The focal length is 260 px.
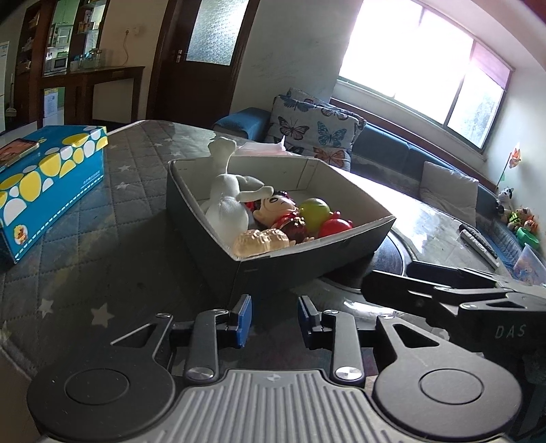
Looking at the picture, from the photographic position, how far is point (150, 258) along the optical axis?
0.249 meters

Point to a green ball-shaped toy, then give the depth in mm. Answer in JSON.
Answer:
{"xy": [315, 212], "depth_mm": 327}

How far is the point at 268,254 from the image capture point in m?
0.199

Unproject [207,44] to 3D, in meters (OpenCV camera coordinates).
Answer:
(-0.628, -1.833, 1.784)

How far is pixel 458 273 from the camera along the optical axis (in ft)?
0.586

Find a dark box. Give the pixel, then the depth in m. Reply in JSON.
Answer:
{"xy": [273, 268], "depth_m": 0.213}

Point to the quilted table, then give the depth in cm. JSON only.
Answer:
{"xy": [112, 259], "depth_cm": 23.1}

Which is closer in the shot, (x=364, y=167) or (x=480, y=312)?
(x=480, y=312)

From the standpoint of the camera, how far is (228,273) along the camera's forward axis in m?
0.195

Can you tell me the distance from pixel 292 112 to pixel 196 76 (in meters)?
1.100

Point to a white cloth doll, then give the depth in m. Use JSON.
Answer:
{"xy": [227, 204], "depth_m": 0.266}

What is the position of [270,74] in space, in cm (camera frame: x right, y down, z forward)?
(-3.7, -127.1, 164.7)

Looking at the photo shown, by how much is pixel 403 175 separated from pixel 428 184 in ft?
0.716

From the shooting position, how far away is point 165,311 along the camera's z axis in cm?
20.7

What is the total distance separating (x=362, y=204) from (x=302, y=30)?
1841mm

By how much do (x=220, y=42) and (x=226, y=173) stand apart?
7.536ft

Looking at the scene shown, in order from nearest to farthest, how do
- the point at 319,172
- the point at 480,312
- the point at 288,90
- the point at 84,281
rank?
1. the point at 480,312
2. the point at 84,281
3. the point at 319,172
4. the point at 288,90

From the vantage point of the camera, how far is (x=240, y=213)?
0.876 feet

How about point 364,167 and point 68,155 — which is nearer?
point 68,155

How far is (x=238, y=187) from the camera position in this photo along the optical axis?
299mm

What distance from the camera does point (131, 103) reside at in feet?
6.160
